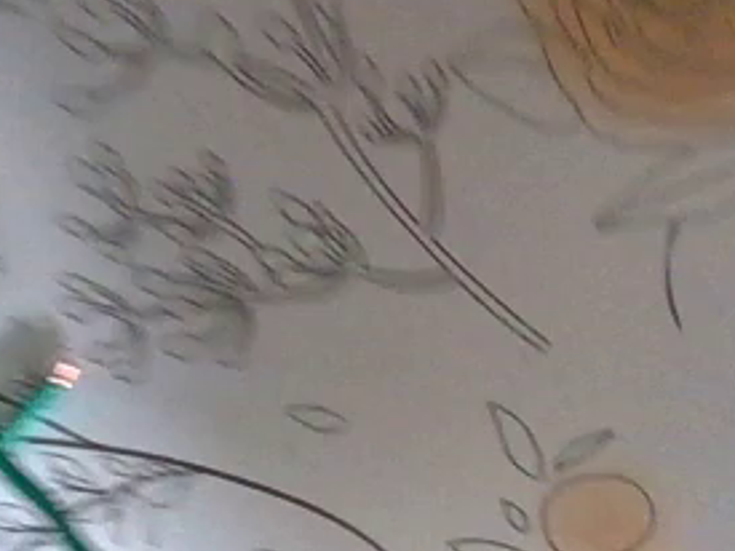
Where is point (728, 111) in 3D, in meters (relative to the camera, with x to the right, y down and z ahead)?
(0.039, -0.018, 0.121)

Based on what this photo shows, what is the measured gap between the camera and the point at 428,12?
0.405 ft

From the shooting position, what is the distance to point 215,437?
13.2 centimetres

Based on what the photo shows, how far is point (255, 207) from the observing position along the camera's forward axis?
0.128 metres

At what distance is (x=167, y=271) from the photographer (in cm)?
13.1

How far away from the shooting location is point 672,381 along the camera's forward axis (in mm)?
124

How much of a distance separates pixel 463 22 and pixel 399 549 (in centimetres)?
6.4

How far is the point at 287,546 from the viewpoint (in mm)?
132

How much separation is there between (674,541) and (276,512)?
1.88 inches

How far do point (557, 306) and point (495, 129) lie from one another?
0.022 m

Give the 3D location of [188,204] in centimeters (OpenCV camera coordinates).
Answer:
(-2.2, -0.9, 12.9)

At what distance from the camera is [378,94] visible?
0.125m

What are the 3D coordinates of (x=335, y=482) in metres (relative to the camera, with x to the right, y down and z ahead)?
(-0.004, 0.026, 0.131)

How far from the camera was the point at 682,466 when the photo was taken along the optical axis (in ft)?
0.411

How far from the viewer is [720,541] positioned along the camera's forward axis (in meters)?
0.126
